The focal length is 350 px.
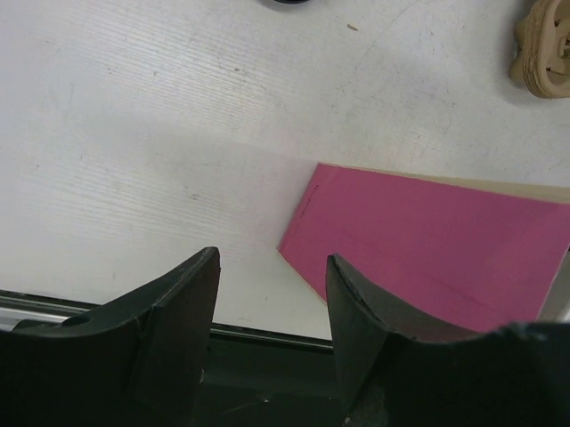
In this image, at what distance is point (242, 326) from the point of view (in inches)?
16.12

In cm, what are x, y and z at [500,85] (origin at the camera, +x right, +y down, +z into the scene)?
(25.1, -15.3, 40.1)

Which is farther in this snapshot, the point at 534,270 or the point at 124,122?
the point at 124,122

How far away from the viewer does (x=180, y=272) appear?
0.369 ft

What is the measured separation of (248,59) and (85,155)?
0.584 feet

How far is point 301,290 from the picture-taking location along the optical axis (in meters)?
0.415

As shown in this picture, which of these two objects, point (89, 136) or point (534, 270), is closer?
point (534, 270)

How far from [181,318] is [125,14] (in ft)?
1.011

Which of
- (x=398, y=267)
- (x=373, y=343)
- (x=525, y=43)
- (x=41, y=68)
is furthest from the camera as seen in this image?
(x=525, y=43)

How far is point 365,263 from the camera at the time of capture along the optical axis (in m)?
0.238

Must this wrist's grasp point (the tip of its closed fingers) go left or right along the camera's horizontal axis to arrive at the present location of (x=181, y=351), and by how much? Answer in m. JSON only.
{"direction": "left", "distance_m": 0.024}

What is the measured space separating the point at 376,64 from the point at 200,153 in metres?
0.203

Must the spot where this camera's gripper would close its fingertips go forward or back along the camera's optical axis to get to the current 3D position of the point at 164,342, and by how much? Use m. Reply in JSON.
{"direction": "back", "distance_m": 0.064}

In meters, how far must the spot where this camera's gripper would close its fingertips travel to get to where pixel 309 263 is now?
0.167

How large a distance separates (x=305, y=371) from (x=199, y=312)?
0.372m

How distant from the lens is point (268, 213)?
38.0 cm

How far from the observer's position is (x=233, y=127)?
0.348m

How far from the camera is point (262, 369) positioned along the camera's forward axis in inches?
16.96

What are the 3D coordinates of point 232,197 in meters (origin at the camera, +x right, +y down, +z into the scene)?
(-0.053, -0.021, 0.366)

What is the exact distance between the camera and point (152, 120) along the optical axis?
1.080 feet

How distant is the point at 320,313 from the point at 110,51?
35.2 cm

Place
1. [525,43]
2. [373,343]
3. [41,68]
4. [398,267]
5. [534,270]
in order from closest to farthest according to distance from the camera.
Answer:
[373,343] < [534,270] < [398,267] < [41,68] < [525,43]

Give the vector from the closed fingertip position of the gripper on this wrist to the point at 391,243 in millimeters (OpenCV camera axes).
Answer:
(73, -1, 72)

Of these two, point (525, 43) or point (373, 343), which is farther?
point (525, 43)

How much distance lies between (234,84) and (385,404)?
1.060ft

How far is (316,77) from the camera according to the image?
1.156ft

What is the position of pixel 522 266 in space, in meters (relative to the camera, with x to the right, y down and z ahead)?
(0.099, 0.020, 0.143)
